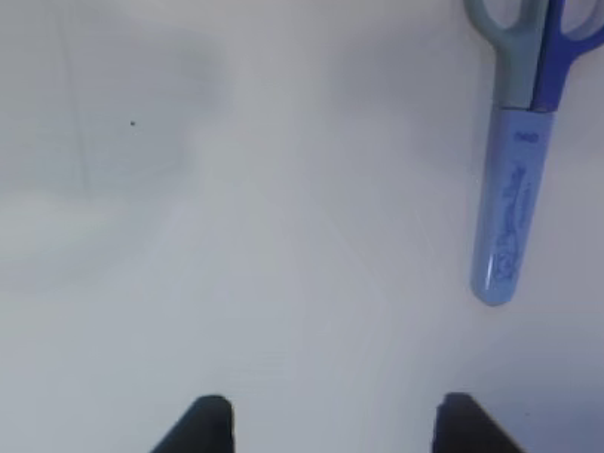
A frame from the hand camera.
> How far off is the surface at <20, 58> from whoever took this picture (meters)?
Around 0.222 m.
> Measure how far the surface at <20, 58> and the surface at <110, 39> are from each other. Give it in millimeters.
Around 27 mm.
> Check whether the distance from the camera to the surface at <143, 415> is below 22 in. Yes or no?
Yes.
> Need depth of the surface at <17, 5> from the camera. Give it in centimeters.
Around 22.0 cm.
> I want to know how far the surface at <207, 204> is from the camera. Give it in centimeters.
Around 23.9 cm.
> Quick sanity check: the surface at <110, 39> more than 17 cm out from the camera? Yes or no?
Yes.
